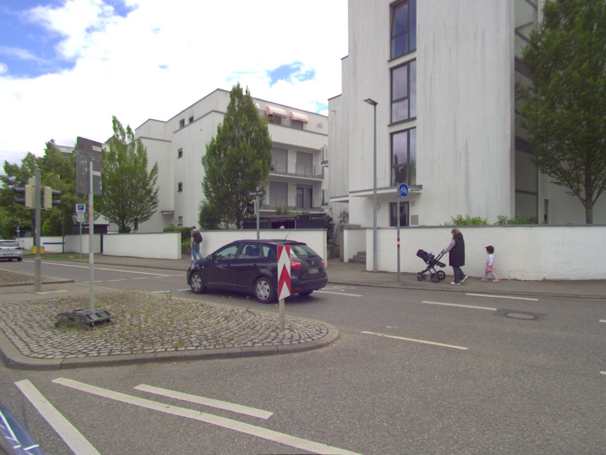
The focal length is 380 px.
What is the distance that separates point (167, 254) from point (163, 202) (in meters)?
14.7

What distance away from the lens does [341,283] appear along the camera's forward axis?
7892 millimetres

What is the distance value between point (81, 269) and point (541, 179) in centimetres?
2173

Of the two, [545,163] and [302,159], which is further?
[302,159]

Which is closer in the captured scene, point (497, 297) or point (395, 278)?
point (497, 297)

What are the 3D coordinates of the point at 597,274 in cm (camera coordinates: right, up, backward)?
(856, -132, -1106)

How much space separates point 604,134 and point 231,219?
18.3 meters

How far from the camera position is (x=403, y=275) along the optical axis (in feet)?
42.5

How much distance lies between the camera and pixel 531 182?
16.0 metres

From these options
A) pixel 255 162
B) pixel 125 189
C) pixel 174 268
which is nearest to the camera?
pixel 174 268

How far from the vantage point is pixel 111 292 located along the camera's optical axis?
10.2 m

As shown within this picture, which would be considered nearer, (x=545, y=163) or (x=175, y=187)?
(x=545, y=163)

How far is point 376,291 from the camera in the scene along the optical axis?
10423mm

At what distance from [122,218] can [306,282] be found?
26.4m

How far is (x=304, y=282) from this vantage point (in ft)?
25.3

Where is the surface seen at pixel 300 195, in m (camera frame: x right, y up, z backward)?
(-0.22, 2.84, -34.14)

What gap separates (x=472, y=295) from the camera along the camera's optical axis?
9377 mm

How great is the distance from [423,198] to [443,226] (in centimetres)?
146

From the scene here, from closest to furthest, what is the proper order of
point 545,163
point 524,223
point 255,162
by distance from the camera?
point 524,223, point 545,163, point 255,162

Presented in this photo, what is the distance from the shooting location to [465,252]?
35.0 feet

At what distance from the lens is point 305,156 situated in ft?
112

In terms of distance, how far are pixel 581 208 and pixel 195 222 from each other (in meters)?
24.5

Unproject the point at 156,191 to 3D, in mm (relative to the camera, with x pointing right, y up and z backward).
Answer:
(-13964, 3325, -35868)
